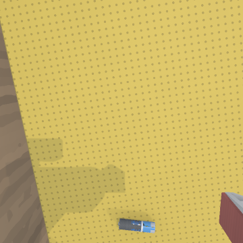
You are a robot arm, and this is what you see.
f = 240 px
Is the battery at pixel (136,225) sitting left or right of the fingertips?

right

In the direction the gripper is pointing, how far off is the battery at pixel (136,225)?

19.5 cm

